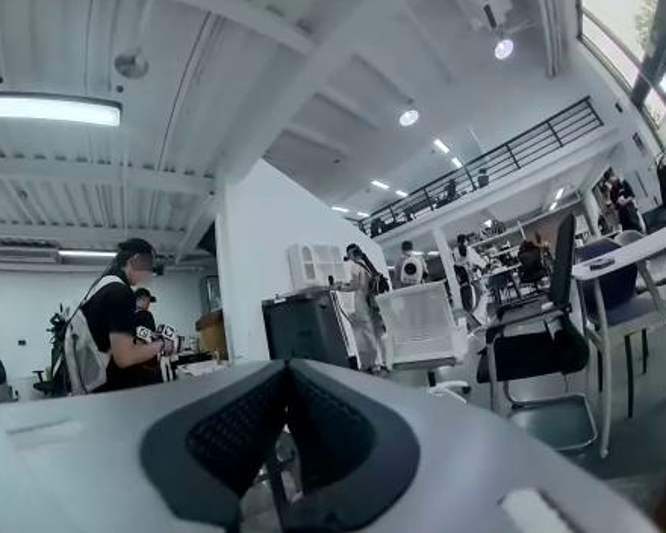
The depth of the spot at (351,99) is 4.60 metres.
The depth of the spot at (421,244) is 6.34 metres.
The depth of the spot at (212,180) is 2.29 metres.
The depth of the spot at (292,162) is 6.39 metres.
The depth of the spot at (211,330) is 2.44 metres.
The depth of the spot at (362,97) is 4.61 metres.
